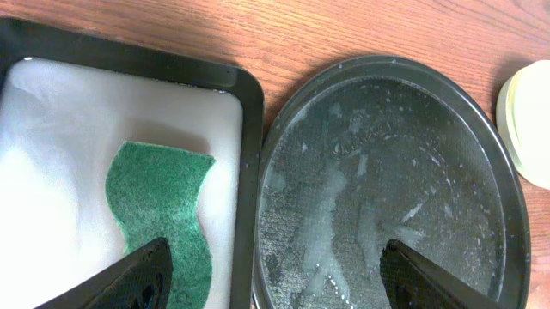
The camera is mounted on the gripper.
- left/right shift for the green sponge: 8.0 centimeters left
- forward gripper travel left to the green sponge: 9.2 centimeters
